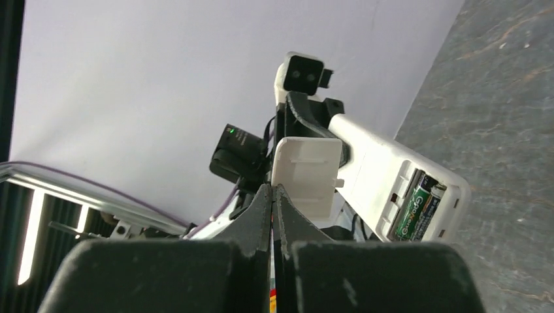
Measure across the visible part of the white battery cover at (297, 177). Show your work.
Actual size ≈ 3.8 cm
Endpoints: (273, 176), (341, 180)
Apparent size = sqrt((341 - 273)^2 + (180 - 176)^2) = 68 px
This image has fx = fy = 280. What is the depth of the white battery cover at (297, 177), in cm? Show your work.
Distance from the camera = focal length * actual size / apparent size = 280 * 3.8 / 68 = 15.6 cm
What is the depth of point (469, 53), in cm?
51.5
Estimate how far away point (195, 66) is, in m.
0.700
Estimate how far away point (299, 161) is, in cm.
14.4
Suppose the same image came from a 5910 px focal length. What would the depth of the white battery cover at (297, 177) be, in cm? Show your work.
Distance from the camera = focal length * actual size / apparent size = 5910 * 3.8 / 68 = 330.3 cm
